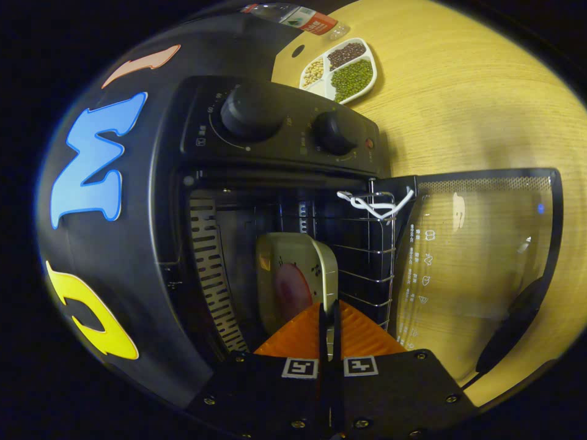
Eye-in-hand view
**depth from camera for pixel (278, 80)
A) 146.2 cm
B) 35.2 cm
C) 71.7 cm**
B) 35.2 cm

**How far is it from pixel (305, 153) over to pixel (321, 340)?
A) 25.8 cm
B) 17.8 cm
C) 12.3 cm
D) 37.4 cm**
C) 12.3 cm

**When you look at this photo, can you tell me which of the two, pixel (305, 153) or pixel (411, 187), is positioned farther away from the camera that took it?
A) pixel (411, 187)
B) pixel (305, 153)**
A) pixel (411, 187)

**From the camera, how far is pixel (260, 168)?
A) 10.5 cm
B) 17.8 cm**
A) 10.5 cm

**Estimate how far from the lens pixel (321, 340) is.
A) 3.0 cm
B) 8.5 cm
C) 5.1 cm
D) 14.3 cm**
B) 8.5 cm

